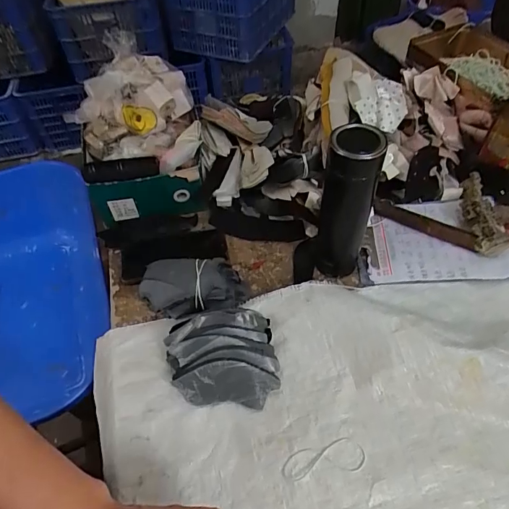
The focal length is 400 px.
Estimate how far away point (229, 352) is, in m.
0.48
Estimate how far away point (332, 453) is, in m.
0.45
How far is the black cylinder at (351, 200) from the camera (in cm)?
52.3
